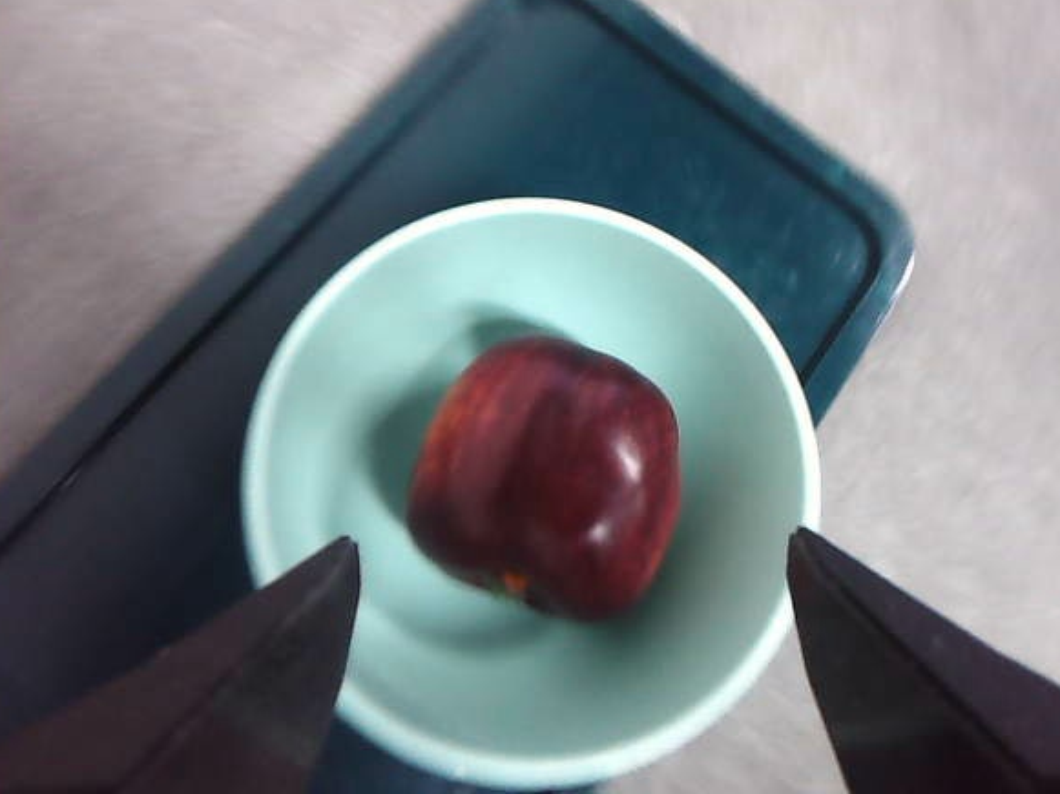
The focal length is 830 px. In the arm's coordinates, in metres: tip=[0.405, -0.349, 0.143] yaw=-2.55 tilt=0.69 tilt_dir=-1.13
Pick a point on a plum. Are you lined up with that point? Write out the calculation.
Plum: pixel (548, 475)
Where the gripper would land if lowered straight down: (547, 584)
Gap right in the image ≈ -0.001 m
Gap up in the image ≈ 0.022 m
Image right, in the arm's axes = (cos(yaw), sin(yaw)) = (cos(-2.55), sin(-2.55)) = (-0.830, -0.558)
Image up, in the arm's axes = (-sin(yaw), cos(yaw)) = (0.558, -0.830)
Move = gap right × image right + gap up × image up = -0.001 × (-0.830, -0.558) + 0.022 × (0.558, -0.830) = (0.013, -0.018) m
Goal = tip + move = (0.405, -0.349) + (0.013, -0.018) = (0.418, -0.367) m
Length of the move = √(0.013² + (-0.018)²) = 0.022 m
Lined up (within 0.02 m)? 0.022 ≥ 0.02, so no
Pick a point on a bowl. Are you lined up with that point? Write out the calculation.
Bowl: pixel (311, 448)
Where the gripper would land if lowered straight down: (547, 584)
Gap right in the image ≈ -0.054 m
Gap up in the image ≈ 0.030 m
Image right, in the arm's axes = (cos(yaw), sin(yaw)) = (cos(-2.55), sin(-2.55)) = (-0.830, -0.558)
Image up, in the arm's axes = (-sin(yaw), cos(yaw)) = (0.558, -0.830)
Move = gap right × image right + gap up × image up = -0.054 × (-0.830, -0.558) + 0.030 × (0.558, -0.830) = (0.062, 0.005) m
Goal = tip + move = (0.405, -0.349) + (0.062, 0.005) = (0.467, -0.344) m
Length of the move = √(0.062² + 0.005²) = 0.062 m
Lined up (within 0.02 m)? 0.062 ≥ 0.02, so no
